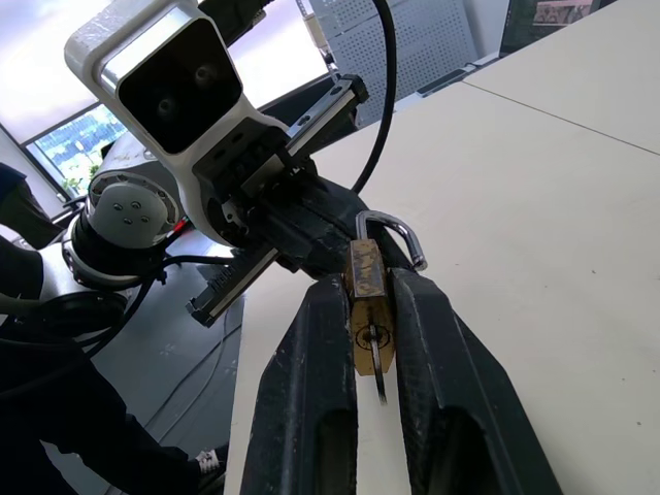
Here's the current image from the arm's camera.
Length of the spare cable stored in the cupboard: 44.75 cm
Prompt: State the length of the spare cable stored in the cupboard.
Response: The spare cable stored in the cupboard is 44.75 cm long.

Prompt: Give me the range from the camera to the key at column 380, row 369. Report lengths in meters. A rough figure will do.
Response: The depth is 0.09 metres.

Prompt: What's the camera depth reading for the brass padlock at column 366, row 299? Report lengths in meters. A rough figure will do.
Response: Approximately 0.09 metres.

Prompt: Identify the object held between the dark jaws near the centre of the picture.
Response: It is a small padlock with a key in it.

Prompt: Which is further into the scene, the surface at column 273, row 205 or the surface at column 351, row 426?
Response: The surface at column 273, row 205 is the farther one.

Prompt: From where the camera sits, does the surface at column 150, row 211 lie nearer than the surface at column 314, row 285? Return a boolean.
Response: false

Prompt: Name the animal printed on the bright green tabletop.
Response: The tabletop is plain off-white, with no animal.

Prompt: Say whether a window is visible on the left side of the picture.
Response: Yes, a window is visible on the left side.

